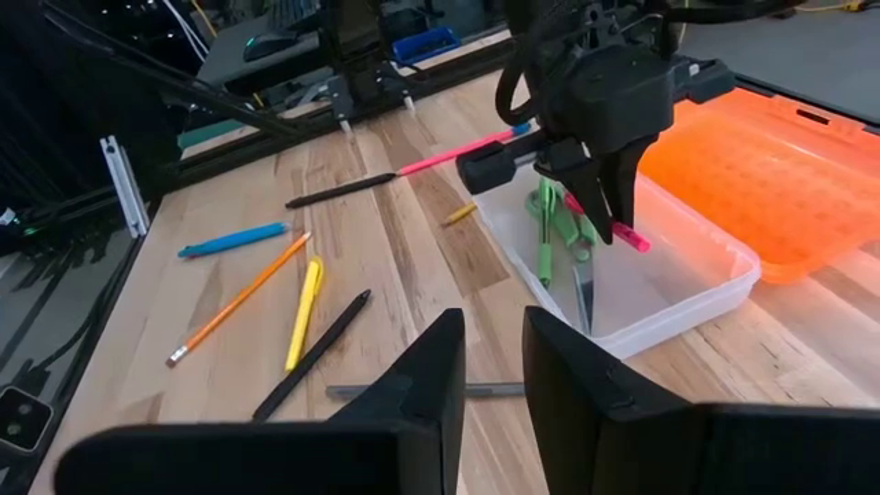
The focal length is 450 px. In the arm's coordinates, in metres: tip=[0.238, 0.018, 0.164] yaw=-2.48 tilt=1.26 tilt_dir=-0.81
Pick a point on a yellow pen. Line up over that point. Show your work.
Yellow pen: pixel (316, 266)
Where the gripper would land: below the image
Error right in the image ≈ -0.194 m
Error up in the image ≈ 0.259 m
Image right, in the arm's axes = (cos(yaw), sin(yaw)) = (cos(-2.48), sin(-2.48)) = (-0.789, -0.614)
Image up, in the arm's axes = (-sin(yaw), cos(yaw)) = (0.614, -0.789)
Move = error right · image right + error up · image up = -0.194 · (-0.789, -0.614) + 0.259 · (0.614, -0.789) = (0.312, -0.085) m
Target = tip + move = (0.238, 0.018) + (0.312, -0.085) = (0.550, -0.067) m
Length of the move = √(0.312² + (-0.085)²) = 0.323 m
Already lined up (within 0.02 m)? 0.323 ≥ 0.02, so no
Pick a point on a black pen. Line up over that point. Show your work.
Black pen: pixel (334, 332)
Where the gripper would land: below the image
Error right in the image ≈ -0.158 m
Error up in the image ≈ 0.170 m
Image right, in the arm's axes = (cos(yaw), sin(yaw)) = (cos(-2.48), sin(-2.48)) = (-0.789, -0.614)
Image up, in the arm's axes = (-sin(yaw), cos(yaw)) = (0.614, -0.789)
Move = error right · image right + error up · image up = -0.158 · (-0.789, -0.614) + 0.170 · (0.614, -0.789) = (0.229, -0.037) m
Target = tip + move = (0.238, 0.018) + (0.229, -0.037) = (0.467, -0.019) m
Length of the move = √(0.229² + (-0.037)²) = 0.232 m
Already lined up (within 0.02 m)? 0.232 ≥ 0.02, so no
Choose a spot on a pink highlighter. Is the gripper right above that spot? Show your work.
Pink highlighter: pixel (624, 233)
Where the gripper would land: below the image
Error right in the image ≈ 0.080 m
Error up in the image ≈ 0.180 m
Image right, in the arm's axes = (cos(yaw), sin(yaw)) = (cos(-2.48), sin(-2.48)) = (-0.789, -0.614)
Image up, in the arm's axes = (-sin(yaw), cos(yaw)) = (0.614, -0.789)
Move = error right · image right + error up · image up = 0.080 · (-0.789, -0.614) + 0.180 · (0.614, -0.789) = (0.047, -0.191) m
Target = tip + move = (0.238, 0.018) + (0.047, -0.191) = (0.285, -0.173) m
Length of the move = √(0.047² + (-0.191)²) = 0.197 m
Lined up (within 0.02 m)? 0.197 ≥ 0.02, so no
